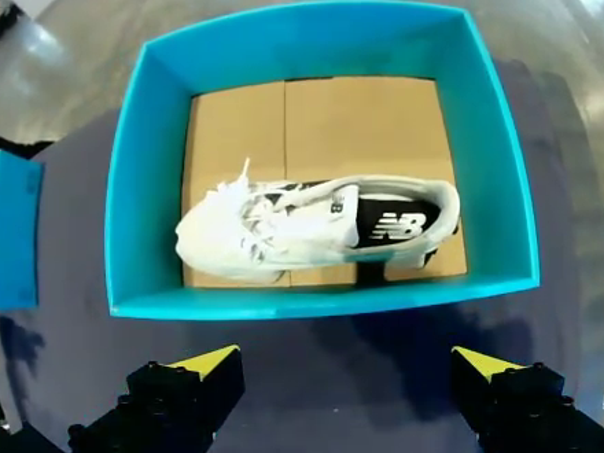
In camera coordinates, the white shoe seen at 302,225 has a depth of 0.24 metres.
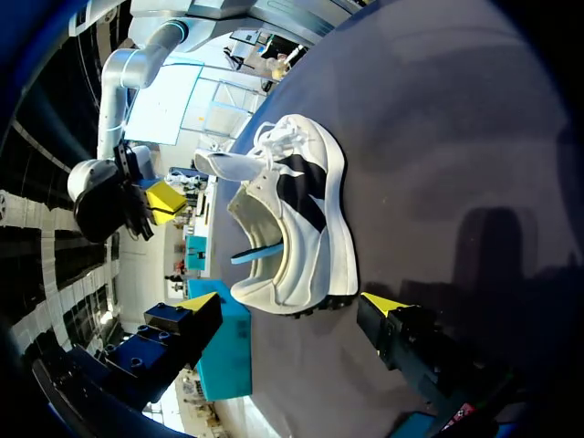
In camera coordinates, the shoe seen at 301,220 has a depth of 0.18 metres.
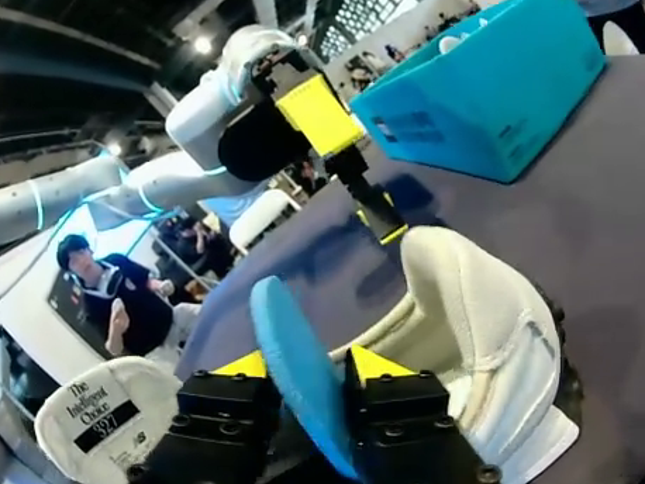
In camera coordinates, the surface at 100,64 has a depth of 3.31 metres.
